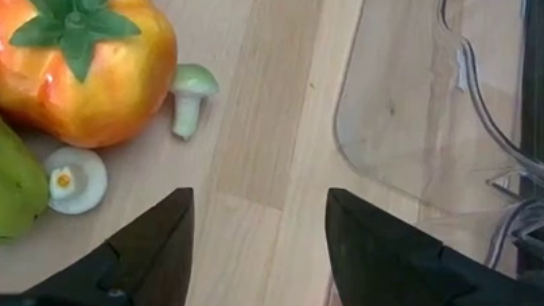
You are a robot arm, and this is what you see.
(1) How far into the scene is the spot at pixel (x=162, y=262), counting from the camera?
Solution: 7.1 centimeters
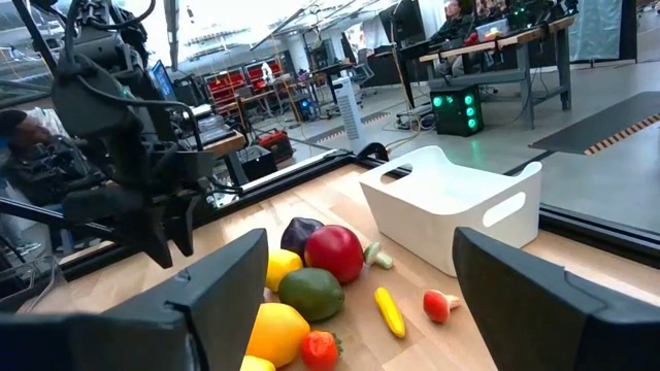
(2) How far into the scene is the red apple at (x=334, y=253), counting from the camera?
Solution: 37.4 centimeters
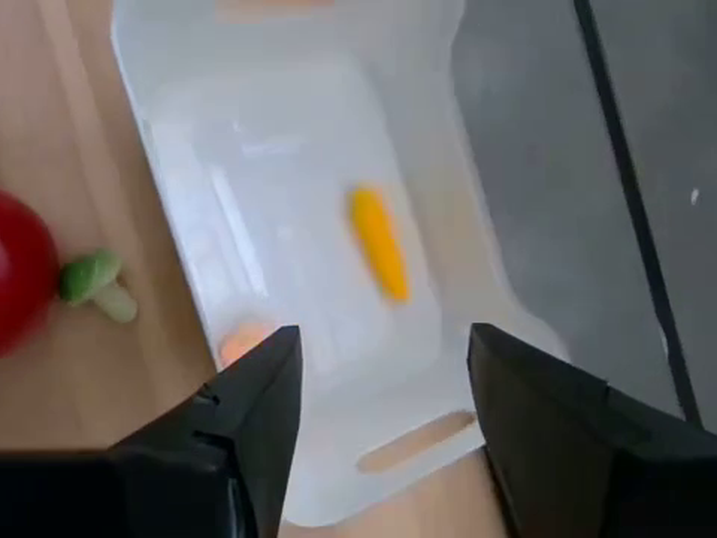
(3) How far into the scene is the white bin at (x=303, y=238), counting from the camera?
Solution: 25.4 centimeters
